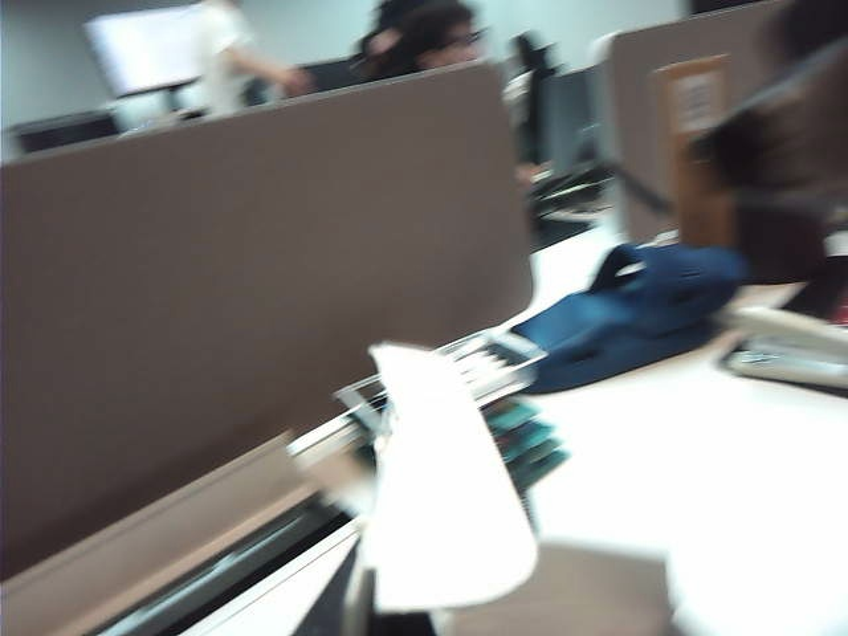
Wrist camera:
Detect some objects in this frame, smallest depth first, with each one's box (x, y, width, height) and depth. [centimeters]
- gray partition panel: [3, 65, 528, 514]; 52.9 cm
- white stapler: [721, 307, 127, 81]; 58.5 cm
- brown cardboard box: [656, 56, 79, 190]; 69.9 cm
- gray partition panel: [598, 0, 186, 241]; 88.3 cm
- computer monitor: [541, 69, 57, 105]; 108.8 cm
- computer monitor: [11, 111, 108, 41]; 313.3 cm
- computer monitor: [85, 5, 115, 92]; 343.0 cm

